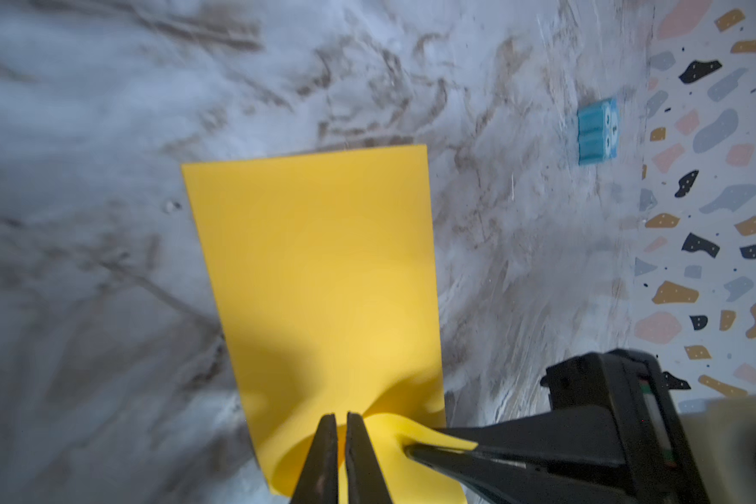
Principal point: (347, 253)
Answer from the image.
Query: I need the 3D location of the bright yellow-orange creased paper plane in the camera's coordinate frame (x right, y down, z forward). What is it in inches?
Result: (-0.4, -0.6, 4.1)
